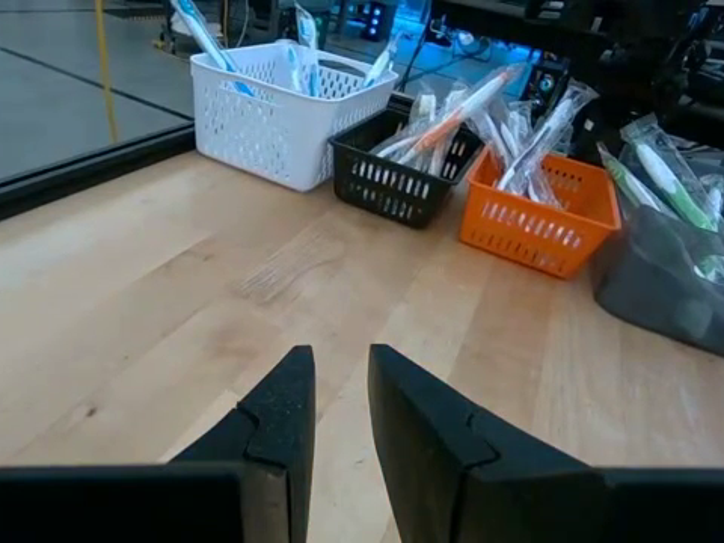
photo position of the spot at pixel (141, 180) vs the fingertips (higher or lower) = higher
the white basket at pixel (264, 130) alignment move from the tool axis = left by 36 millimetres; up by 30 millimetres
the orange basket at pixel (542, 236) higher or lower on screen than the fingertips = higher
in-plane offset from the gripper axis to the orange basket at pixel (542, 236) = right by 177 millimetres; down by 42 millimetres
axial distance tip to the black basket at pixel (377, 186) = 310 millimetres
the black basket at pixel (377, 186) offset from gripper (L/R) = right by 59 millimetres
